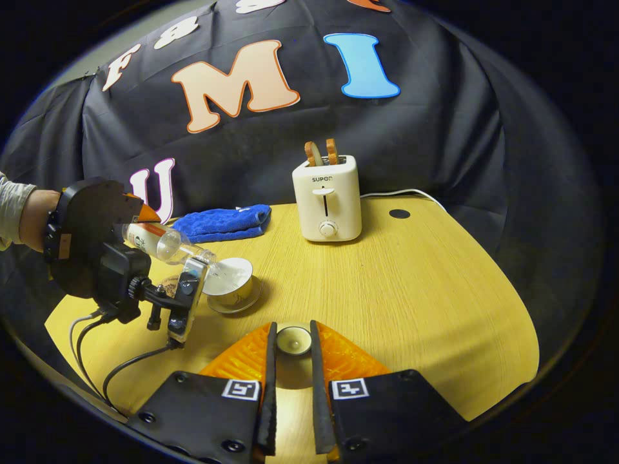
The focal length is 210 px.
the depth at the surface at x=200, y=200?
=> 72.5 centimetres
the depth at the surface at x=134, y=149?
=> 56.4 centimetres
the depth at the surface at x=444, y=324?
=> 20.2 centimetres
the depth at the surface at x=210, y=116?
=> 51.1 centimetres
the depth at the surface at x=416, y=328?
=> 21.0 centimetres
